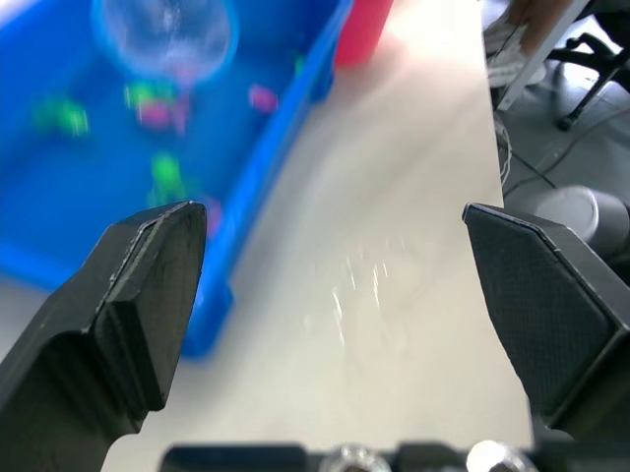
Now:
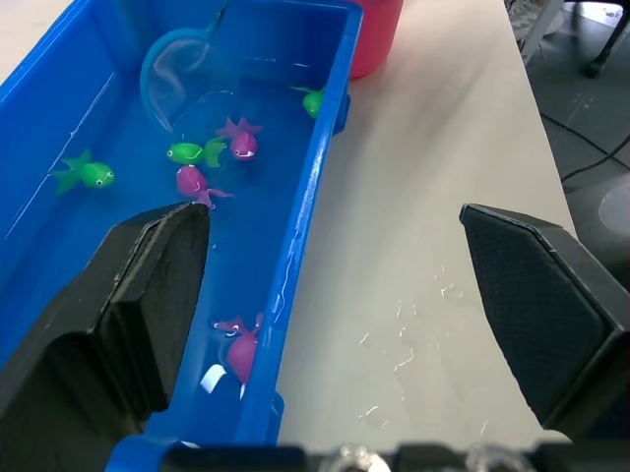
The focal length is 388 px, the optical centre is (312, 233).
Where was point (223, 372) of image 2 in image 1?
hidden
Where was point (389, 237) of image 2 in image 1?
[346, 196]
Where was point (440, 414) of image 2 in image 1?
[363, 338]
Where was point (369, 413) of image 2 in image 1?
[303, 328]
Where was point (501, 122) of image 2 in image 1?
[459, 125]
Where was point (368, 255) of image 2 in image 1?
[325, 207]
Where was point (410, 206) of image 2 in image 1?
[369, 176]
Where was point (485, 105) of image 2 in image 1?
[449, 110]
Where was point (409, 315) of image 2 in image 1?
[351, 259]
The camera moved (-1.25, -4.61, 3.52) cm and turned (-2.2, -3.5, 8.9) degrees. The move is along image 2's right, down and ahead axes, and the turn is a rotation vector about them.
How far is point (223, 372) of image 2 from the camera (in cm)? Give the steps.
In image 1: hidden, so can't triangulate
Depth ≈ 19.7 cm
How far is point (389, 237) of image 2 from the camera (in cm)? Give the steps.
In image 1: (346, 196)
Lens distortion: small
Without the rotation = (346, 196) rotated by (2.2, 3.5, -8.9) degrees = (363, 174)
Shift in y = 174 - 237 = -63 px
Pixels from centre = 174 - 233 = -59 px
Depth = (focal length · move down - pixels from centre · move ahead) / shift = (388 · (-4.61) - (-59) · 3.52) / (-63) = (-1788.68 - (-207.68)) / (-63) = -1581 / (-63) = 25.1 cm
